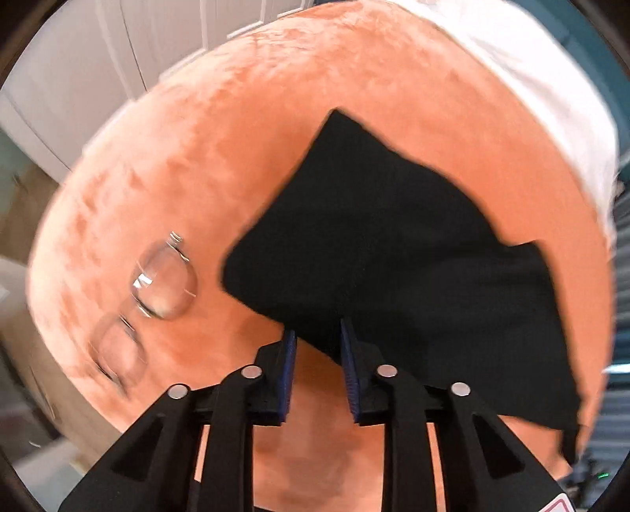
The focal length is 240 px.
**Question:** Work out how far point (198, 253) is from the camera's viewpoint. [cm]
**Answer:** 16.8 centimeters

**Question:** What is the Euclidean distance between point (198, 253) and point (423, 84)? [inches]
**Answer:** 16.6 inches

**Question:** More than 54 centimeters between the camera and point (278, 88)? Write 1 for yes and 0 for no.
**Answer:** 0

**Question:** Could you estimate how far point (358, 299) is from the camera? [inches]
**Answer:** 6.5 inches

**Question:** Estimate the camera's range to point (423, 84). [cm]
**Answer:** 29.6 centimeters

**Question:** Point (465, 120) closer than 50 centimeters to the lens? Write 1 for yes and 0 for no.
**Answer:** 1

